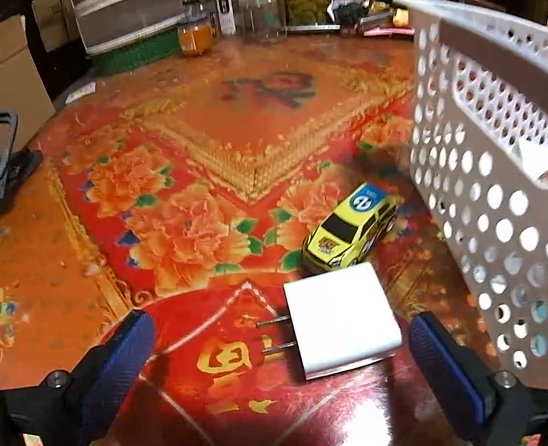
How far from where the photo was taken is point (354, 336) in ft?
0.41

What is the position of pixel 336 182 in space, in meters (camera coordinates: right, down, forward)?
(0.049, -0.032, 0.242)

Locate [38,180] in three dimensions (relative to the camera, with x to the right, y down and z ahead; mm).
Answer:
(-306, -55, 314)

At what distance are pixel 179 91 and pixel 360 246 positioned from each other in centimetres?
37.4

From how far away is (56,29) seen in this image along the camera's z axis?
2.718 ft

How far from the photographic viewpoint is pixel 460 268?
0.16 meters

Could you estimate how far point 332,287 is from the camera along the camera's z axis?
141 millimetres

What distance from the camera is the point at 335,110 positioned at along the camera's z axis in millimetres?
323

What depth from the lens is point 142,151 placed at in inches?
12.27

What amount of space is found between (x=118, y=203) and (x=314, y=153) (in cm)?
18.4

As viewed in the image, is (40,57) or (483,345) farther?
(40,57)

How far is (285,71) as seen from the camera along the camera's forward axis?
1.381 ft

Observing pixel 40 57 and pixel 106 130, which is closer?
pixel 106 130

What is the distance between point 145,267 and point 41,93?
1.627 feet

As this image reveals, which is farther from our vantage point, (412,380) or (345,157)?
(345,157)

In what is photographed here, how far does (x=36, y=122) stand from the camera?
41.9cm

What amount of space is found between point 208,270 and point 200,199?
7.2 cm

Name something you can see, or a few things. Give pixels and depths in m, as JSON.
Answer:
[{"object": "white perforated basket", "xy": [533, 187], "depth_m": 0.085}, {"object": "yellow toy car", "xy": [352, 228], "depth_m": 0.169}, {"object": "red floral tablecloth", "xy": [190, 148], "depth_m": 0.301}, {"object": "white wall charger", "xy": [341, 326], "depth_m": 0.128}]
